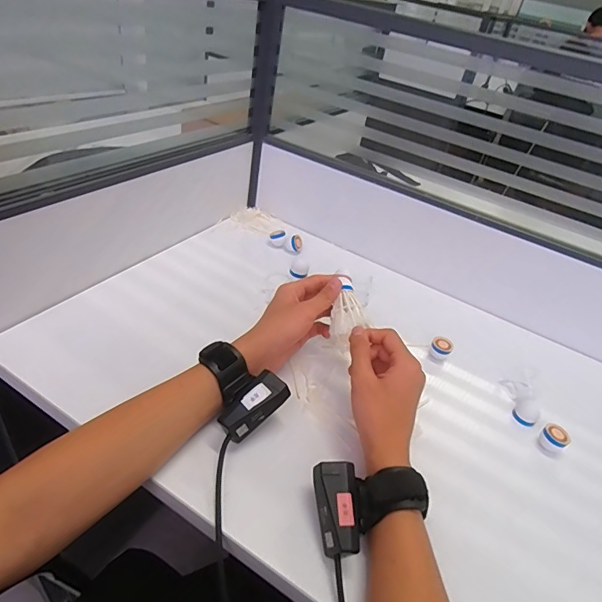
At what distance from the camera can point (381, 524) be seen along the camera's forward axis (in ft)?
1.14

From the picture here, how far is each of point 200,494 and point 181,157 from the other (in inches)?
17.77

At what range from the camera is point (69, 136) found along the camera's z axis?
1.564ft

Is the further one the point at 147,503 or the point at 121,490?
the point at 147,503

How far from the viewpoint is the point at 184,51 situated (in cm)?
56.9

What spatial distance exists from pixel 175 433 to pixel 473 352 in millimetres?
407

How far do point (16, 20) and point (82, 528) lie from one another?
42.9 cm

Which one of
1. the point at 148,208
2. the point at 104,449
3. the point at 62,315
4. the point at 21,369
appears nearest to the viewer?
the point at 104,449

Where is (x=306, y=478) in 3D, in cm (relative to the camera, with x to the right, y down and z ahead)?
(0.6, 16.7, 41.1)

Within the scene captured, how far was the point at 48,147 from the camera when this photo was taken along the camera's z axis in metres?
0.46

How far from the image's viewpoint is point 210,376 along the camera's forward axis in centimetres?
41.9

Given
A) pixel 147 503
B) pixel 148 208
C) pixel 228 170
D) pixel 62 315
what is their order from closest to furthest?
1. pixel 62 315
2. pixel 148 208
3. pixel 228 170
4. pixel 147 503

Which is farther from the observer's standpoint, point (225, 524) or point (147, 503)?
point (147, 503)

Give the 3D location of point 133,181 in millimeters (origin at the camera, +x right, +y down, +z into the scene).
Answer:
(-214, -154, 560)

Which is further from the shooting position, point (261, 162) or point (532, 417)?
point (261, 162)

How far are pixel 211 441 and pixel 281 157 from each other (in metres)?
0.51

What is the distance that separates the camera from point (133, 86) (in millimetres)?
538

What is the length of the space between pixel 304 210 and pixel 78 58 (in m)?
0.41

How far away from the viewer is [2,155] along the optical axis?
1.406 ft

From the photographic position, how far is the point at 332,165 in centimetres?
71.9

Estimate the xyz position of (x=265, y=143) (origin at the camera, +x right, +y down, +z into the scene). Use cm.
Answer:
(-6.1, -27.2, 75.4)

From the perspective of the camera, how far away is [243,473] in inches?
15.89

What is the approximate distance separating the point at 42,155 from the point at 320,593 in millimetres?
491
